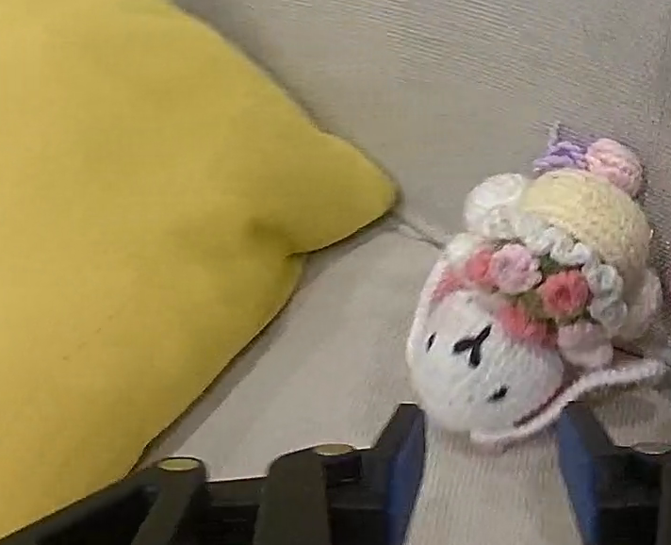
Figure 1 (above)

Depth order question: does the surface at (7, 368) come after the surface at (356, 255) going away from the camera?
No.
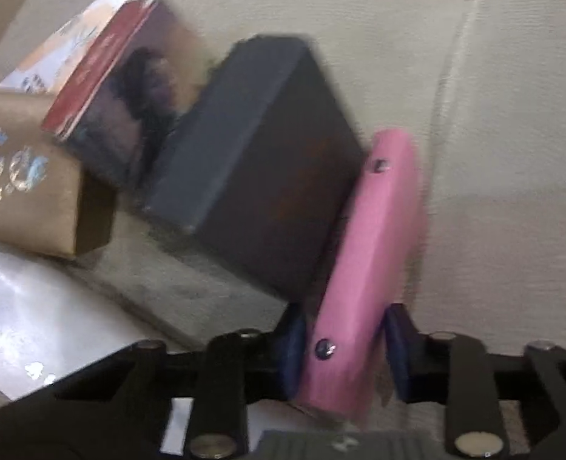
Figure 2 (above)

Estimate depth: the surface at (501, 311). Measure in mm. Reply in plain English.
It's roughly 154 mm from the lens.
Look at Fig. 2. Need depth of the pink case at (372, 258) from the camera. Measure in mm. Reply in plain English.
Maybe 131 mm.
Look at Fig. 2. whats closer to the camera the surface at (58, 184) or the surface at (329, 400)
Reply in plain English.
The surface at (329, 400) sits closer.
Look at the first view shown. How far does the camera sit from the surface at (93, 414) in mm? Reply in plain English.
Close to 270 mm.
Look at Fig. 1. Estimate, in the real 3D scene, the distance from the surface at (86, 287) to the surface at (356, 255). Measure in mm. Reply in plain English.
About 119 mm apart.
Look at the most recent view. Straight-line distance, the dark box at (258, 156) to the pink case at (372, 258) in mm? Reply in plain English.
About 46 mm, straight-line.
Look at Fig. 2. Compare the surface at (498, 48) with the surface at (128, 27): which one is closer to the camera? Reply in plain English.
The surface at (128, 27) is nearer the lens.
